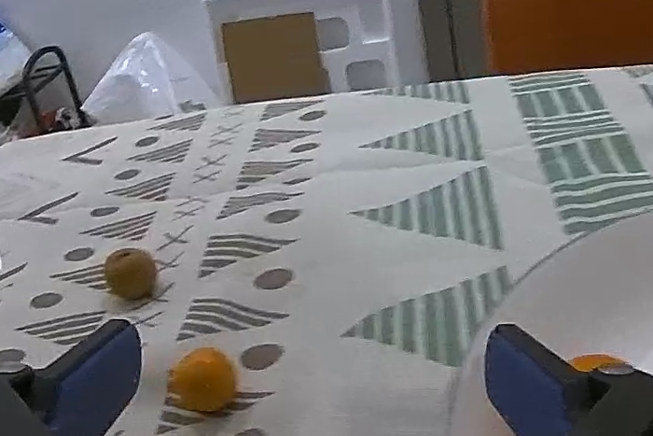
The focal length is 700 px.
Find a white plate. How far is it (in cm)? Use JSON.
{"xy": [644, 288], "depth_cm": 23.4}
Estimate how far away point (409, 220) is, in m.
0.339
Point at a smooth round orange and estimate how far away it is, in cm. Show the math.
Pixel: (203, 381)
Opposite edges: (202, 347), (202, 412)
Apparent size = 412 - 347 = 65 px
Real size ~ 2.5 cm
Depth = focal length * real size / apparent size = 700 * 2.5 / 65 = 26.9 cm
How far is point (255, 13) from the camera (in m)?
1.688
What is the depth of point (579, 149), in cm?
36.5
